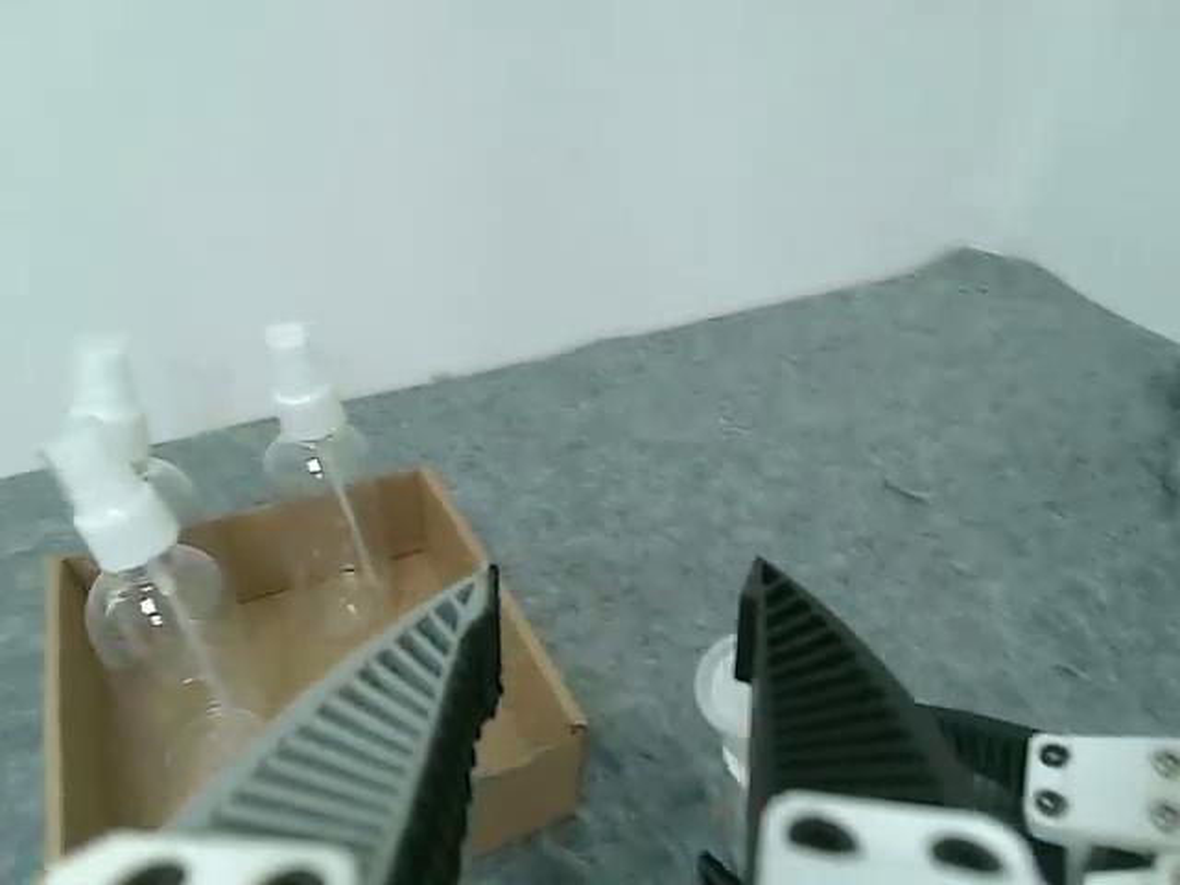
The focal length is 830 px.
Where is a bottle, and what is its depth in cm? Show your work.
Pixel: (318, 456)
Edges: (271, 488), (366, 470)
Span in the image = sqrt((366 - 271)^2 + (488 - 470)^2) = 97 px
Actual span ≈ 4.0 cm
Depth = focal length * actual span / span in the image = 830 * 4.0 / 97 = 34.2 cm
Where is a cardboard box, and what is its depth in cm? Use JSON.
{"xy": [100, 784], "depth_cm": 30.7}
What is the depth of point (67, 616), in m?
0.342
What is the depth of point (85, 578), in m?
0.368
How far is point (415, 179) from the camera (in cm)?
50.4
